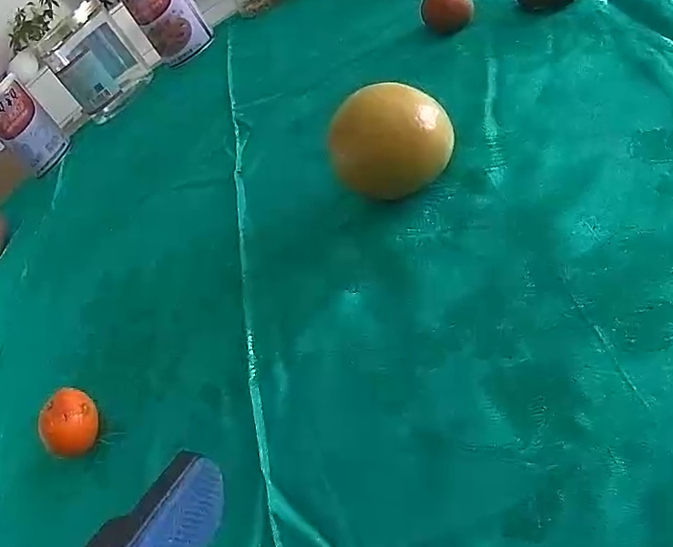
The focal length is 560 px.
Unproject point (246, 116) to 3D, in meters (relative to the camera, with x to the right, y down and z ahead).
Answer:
(-0.066, -0.108, 0.380)

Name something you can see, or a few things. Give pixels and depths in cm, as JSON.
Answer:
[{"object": "reddish fruit", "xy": [447, 7], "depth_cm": 30.5}, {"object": "yellow grapefruit", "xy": [390, 139], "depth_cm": 21.5}]

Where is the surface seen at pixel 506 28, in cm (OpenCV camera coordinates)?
(9.3, -14.3, 29.3)

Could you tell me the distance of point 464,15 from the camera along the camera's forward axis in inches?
12.08

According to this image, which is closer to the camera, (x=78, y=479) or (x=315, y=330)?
(x=315, y=330)

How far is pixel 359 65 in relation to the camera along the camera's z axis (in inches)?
13.67

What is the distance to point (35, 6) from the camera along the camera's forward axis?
8.044 ft

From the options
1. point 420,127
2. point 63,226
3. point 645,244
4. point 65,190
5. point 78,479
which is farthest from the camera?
point 65,190

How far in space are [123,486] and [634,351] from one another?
0.209m

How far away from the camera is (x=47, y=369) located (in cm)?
31.9

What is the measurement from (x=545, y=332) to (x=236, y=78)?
0.365 meters

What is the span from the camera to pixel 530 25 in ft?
0.931

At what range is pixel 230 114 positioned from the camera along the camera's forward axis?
0.399 m

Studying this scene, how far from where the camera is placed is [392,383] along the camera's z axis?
0.604 feet

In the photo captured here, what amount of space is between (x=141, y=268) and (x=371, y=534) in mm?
225

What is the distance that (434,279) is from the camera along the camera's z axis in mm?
203

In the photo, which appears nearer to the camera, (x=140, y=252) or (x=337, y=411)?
(x=337, y=411)

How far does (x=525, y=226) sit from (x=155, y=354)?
0.593ft
